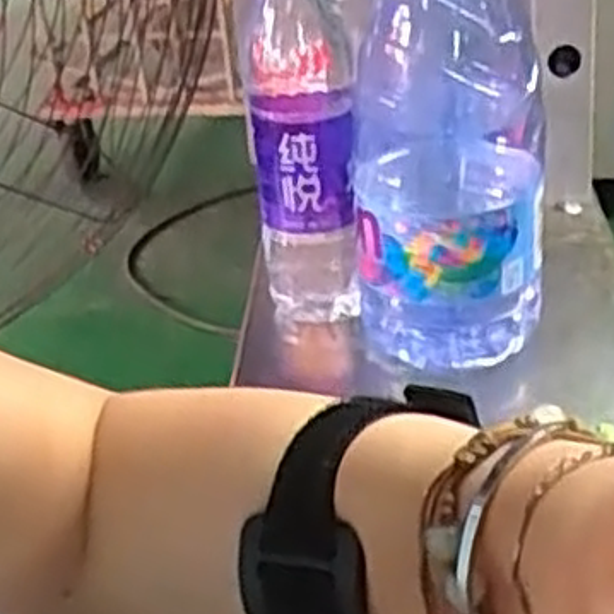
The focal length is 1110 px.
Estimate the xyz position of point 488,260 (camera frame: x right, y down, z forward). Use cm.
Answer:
(9.3, -2.4, 56.7)

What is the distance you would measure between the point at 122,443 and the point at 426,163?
379 millimetres

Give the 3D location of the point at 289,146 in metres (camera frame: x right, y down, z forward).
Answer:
(-0.009, -0.088, 0.605)

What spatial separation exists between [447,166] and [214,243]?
1.727 meters

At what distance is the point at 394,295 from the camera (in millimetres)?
594

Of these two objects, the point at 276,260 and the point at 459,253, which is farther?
the point at 276,260

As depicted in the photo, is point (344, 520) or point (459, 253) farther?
point (459, 253)

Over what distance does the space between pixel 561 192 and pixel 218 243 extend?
1636 mm

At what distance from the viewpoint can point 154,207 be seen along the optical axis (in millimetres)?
2405

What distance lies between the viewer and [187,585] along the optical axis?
1.008 feet

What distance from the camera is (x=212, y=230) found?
2368mm

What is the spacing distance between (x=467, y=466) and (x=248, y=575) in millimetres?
73

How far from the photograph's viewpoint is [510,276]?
1.903 feet

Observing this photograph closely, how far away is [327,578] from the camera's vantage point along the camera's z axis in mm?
265

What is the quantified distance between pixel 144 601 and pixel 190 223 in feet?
6.822

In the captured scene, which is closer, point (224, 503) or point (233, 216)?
point (224, 503)

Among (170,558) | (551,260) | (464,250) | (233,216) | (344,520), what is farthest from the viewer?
(233,216)

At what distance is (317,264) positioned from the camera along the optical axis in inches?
26.39

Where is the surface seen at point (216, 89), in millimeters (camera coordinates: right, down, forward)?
(-194, -466, 2373)

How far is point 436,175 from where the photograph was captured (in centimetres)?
65.4

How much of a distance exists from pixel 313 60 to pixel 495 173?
0.122 meters

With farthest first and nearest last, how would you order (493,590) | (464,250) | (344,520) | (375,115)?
(375,115), (464,250), (344,520), (493,590)

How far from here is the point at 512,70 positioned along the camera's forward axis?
61.5 cm
